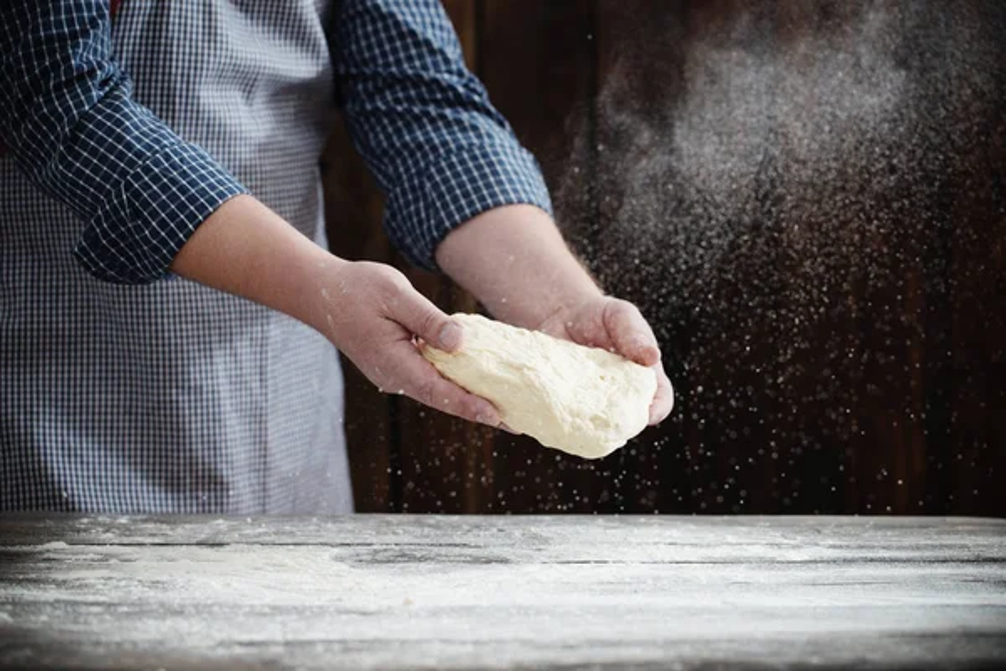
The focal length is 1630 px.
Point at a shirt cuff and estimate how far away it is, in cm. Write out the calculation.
Location: (155, 215)
Opposite edges: (89, 272), (215, 161)
Span in the image = √((215 − 89)² + (272 − 161)²) = 168 px
Actual span ≈ 13.4 cm
Depth = focal length × actual span ÷ span in the image = 1630 × 13.4 ÷ 168 = 130.0 cm
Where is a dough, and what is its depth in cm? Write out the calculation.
Location: (550, 386)
Opposite edges: (425, 346), (648, 421)
Span in the image = √((648 − 425)² + (421 − 346)²) = 235 px
Actual span ≈ 18.7 cm
Depth = focal length × actual span ÷ span in the image = 1630 × 18.7 ÷ 235 = 129.7 cm
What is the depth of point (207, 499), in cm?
152.2
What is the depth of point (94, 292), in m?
1.480
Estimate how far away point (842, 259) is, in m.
1.763
